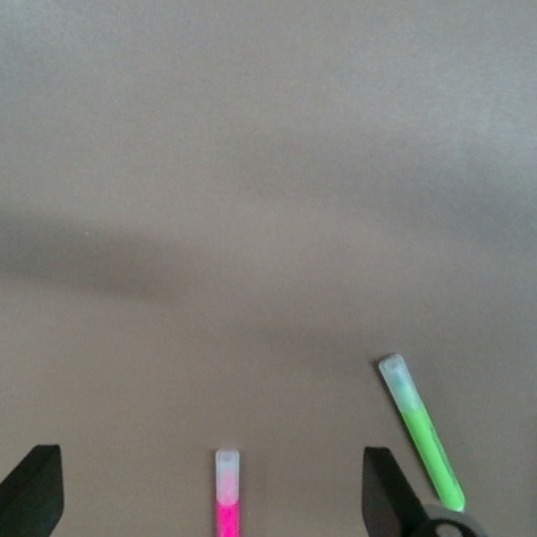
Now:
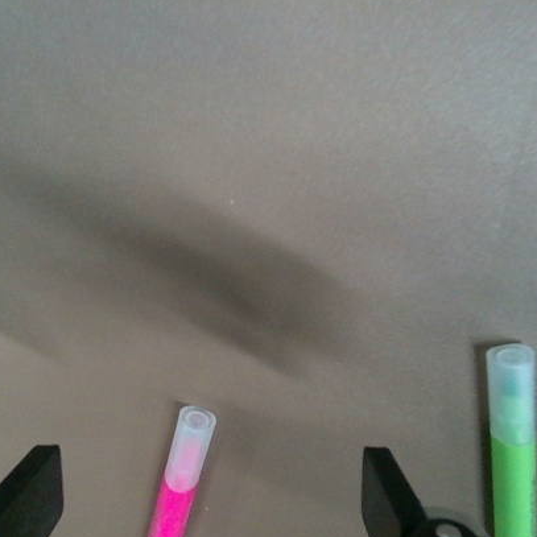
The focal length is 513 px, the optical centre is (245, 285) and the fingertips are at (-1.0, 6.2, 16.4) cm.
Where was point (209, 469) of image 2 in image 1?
[243, 487]
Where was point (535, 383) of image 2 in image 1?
[410, 374]
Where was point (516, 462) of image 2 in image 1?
[418, 423]
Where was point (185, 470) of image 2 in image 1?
[229, 490]
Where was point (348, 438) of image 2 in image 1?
[335, 444]
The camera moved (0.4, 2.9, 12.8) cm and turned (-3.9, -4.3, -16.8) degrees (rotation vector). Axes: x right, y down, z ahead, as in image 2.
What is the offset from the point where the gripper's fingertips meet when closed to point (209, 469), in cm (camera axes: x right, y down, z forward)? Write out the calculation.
Same point in image 1: (243, 487)
Lens distortion: small
Corrected for the turn = (243, 487) rotated by (3.9, 4.3, 16.8) degrees = (229, 444)
Disparity in y = 444 - 469 = -25 px
Pixels from centre = 444 - 285 = 159 px
Depth = (focal length × move down - pixels from centre × move ahead) / disparity = (513 × 2.9 - 159 × 12.8) / (-25) = (1487.7 - 2035.2) / (-25) = -547.5 / (-25) = 21.9 cm
Right of the camera = (x - centre x) × depth / focal length = (209 - 245) × 21.9 / 513 = -1.5 cm
Down from the camera = (y - centre y) × depth / focal length = (469 - 285) × 21.9 / 513 = 7.9 cm
Offset = (right, down, depth) - fingertips = (-1.5, 7.9, 21.9) - (-1.0, 6.2, 16.4) = (-0.5, 1.7, 5.5) cm
Between the fingers? no
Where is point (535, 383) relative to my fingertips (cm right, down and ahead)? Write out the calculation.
Same point in image 1: (410, 374)
Lens distortion: small
Corrected for the turn = (410, 374) rotated by (3.9, 4.3, 16.8) degrees = (422, 391)
Disparity in x = 422 - 535 = -113 px
Pixels from centre = 422 - 245 = 177 px
Depth = (focal length × move right - pixels from centre × move ahead) / disparity = (513 × 0.4 - 177 × 12.8) / (-113) = (205.2 - 2265.6) / (-113) = -2060.4 / (-113) = 18.2 cm
Right of the camera = (x - centre x) × depth / focal length = (535 - 245) × 18.2 / 513 = 10.3 cm
Down from the camera = (y - centre y) × depth / focal length = (383 - 285) × 18.2 / 513 = 3.5 cm
Offset = (right, down, depth) - fingertips = (10.3, 3.5, 18.2) - (-1.0, 6.2, 16.4) = (11.3, -2.7, 1.8) cm
Between the fingers? no
